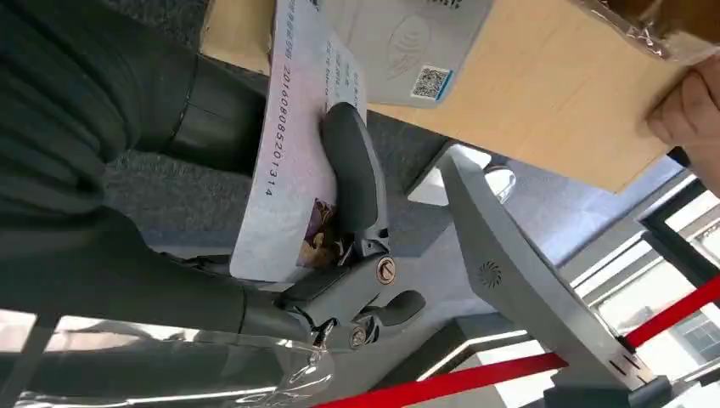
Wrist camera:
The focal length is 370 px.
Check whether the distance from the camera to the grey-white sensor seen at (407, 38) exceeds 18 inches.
Nope
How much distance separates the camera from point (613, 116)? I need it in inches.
15.8 inches
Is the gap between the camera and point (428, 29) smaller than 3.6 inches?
Nope
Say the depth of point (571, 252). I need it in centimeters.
305.2 centimeters
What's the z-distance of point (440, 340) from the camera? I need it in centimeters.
322.9 centimeters
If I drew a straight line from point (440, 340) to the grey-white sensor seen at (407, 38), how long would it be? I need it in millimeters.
3347 millimeters
